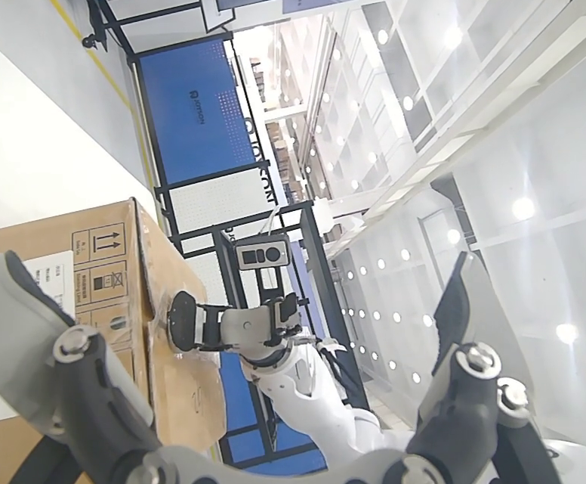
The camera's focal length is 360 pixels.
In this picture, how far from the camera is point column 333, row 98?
572.9 cm
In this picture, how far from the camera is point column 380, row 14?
477.5 cm
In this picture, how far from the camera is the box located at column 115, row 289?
30.3 cm
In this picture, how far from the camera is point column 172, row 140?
352.7 cm
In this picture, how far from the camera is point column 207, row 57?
367.2 cm
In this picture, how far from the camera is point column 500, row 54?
431.7 cm
